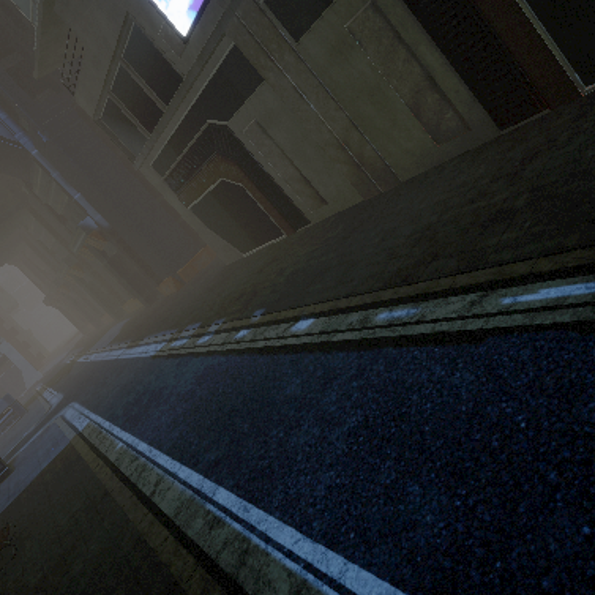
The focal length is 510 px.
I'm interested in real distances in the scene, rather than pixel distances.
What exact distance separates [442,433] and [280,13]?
10613 millimetres

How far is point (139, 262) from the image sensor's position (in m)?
31.3

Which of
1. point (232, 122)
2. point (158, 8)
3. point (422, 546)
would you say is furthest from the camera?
point (232, 122)

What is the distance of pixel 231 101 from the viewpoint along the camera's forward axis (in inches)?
596

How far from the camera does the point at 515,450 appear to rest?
426cm

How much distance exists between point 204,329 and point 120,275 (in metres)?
19.5

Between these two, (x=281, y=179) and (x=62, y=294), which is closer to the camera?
(x=281, y=179)

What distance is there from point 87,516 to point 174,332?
9.86 m

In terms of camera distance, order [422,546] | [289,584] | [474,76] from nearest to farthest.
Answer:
[422,546]
[289,584]
[474,76]

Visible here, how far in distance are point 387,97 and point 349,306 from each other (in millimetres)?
5466

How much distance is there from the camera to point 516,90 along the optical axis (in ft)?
31.3

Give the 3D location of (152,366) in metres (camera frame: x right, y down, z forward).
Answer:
(-5.03, 2.31, 17.70)

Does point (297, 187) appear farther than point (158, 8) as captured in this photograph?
Yes

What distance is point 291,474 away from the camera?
20.8 ft

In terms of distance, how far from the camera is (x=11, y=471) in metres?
20.8

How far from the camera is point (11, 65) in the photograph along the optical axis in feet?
87.7

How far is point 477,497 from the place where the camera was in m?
4.19

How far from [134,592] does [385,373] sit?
167 inches

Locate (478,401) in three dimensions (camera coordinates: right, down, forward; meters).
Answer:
(1.72, 0.96, 4.98)

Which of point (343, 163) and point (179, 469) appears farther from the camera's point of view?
point (343, 163)

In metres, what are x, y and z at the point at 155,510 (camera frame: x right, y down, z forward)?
(-2.26, 3.32, 8.39)

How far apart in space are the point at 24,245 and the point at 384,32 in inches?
2117

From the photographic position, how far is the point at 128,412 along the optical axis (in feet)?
48.7
